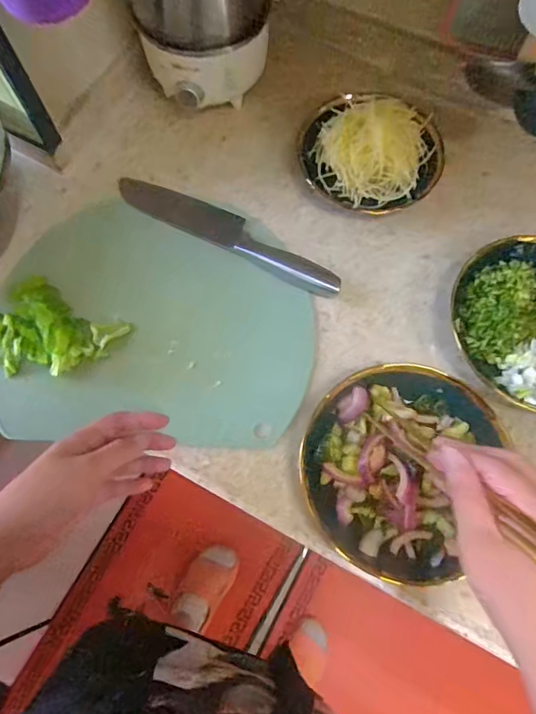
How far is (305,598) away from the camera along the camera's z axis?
1.144m

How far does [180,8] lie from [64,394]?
16.80 inches

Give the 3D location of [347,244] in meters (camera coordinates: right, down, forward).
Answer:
(0.092, -0.131, 0.559)

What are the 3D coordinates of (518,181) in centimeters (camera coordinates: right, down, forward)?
(29.4, -20.6, 56.3)

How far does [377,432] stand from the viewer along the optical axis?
0.450 metres

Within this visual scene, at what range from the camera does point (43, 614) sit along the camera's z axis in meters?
1.046

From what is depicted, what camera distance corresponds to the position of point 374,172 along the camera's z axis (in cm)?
55.3

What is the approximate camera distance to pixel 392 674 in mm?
1030

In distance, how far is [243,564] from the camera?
1.181m

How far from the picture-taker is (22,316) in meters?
0.496

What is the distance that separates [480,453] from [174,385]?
11.64 inches

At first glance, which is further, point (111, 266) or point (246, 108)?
point (246, 108)

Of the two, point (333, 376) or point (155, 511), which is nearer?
point (333, 376)

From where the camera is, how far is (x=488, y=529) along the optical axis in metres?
0.292

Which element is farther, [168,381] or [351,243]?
[351,243]

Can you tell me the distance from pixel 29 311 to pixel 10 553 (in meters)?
0.270

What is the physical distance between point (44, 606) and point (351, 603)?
27.06 inches

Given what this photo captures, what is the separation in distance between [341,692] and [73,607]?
24.62 inches

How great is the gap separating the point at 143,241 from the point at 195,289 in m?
0.086

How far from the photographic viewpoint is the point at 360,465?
0.437 m

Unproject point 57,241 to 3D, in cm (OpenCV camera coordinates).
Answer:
(-24.5, -13.4, 55.7)

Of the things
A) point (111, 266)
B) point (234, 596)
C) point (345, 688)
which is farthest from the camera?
point (234, 596)

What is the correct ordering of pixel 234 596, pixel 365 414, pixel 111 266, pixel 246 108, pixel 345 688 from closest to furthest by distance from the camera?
pixel 365 414
pixel 111 266
pixel 246 108
pixel 345 688
pixel 234 596
